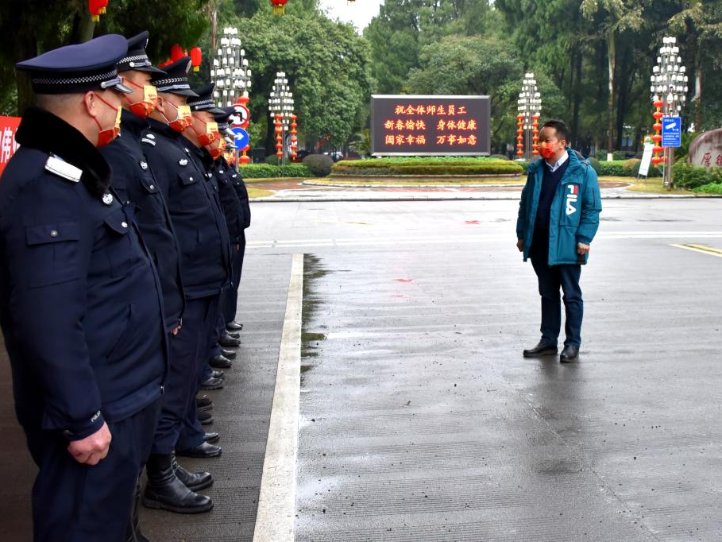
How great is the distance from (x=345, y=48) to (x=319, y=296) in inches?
2017

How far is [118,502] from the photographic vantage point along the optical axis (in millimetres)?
2799

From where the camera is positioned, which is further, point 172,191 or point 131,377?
point 172,191

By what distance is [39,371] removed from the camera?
2546 mm

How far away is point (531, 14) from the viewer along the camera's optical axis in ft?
210

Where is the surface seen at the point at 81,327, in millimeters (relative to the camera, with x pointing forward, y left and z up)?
(2600, 835, -167)

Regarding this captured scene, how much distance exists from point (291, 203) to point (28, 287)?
87.4 feet

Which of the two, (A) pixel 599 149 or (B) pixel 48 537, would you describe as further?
(A) pixel 599 149

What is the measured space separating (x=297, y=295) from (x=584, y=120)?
2332 inches

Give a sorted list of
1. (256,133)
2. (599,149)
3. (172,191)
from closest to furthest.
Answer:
(172,191) < (256,133) < (599,149)

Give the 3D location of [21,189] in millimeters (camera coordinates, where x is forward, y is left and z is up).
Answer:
(2579, 1005, 241)

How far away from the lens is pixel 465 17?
260 feet

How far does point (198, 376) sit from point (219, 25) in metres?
49.9

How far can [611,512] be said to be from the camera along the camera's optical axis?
3.99 m

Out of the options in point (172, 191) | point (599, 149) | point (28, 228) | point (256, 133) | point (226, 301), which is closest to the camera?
point (28, 228)

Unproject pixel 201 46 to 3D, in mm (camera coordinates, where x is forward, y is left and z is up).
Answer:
(51156, 9373, 13173)

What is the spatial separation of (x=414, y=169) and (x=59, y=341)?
42.3 meters

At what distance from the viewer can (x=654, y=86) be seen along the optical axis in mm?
39843

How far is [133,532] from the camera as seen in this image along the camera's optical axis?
11.0 ft

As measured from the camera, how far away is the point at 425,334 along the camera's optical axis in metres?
8.00

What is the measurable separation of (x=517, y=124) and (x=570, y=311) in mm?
60211

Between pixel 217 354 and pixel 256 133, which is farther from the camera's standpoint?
pixel 256 133

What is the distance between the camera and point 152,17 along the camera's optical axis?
11.9 m
